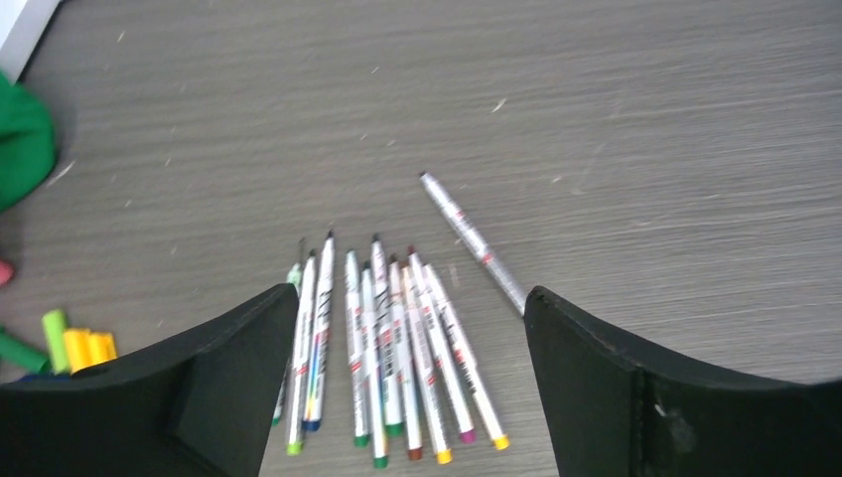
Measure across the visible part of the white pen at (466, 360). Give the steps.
True size ≈ 12.8 cm
Opposite edges: (425, 266), (504, 448)
Apparent size = √((504 − 425)² + (448 − 266)²) = 198 px
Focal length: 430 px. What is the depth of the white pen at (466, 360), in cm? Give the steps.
Distance from the camera = focal length × true size / apparent size = 430 × 12.8 / 198 = 27.8 cm
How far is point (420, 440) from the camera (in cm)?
28.1
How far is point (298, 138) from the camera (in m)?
0.329
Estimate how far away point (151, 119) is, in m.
0.336
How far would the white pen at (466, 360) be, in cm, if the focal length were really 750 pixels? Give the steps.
Distance from the camera = focal length × true size / apparent size = 750 × 12.8 / 198 = 48.5 cm
